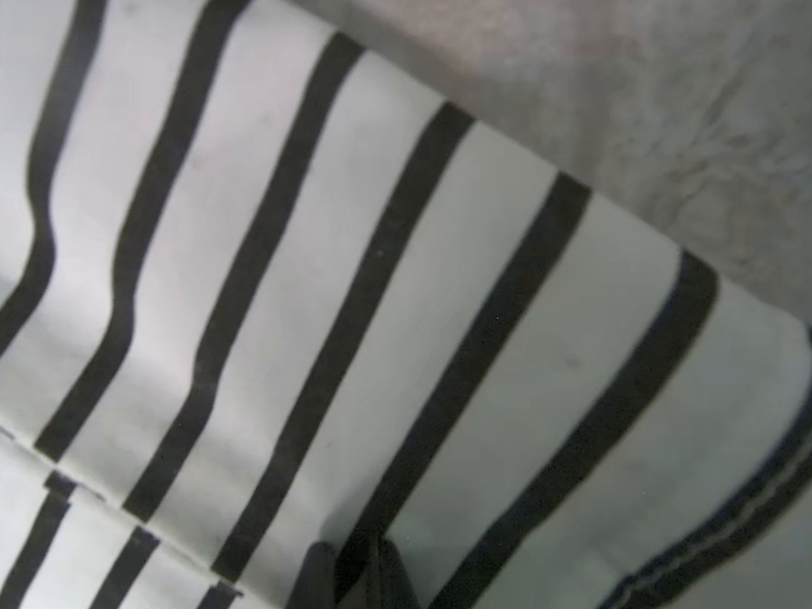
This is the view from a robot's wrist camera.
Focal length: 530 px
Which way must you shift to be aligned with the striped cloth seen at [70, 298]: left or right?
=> left
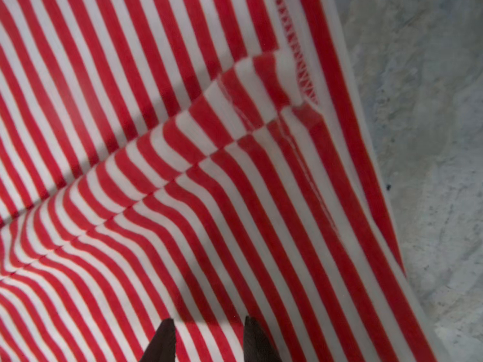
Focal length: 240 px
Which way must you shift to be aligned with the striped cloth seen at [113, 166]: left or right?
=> left
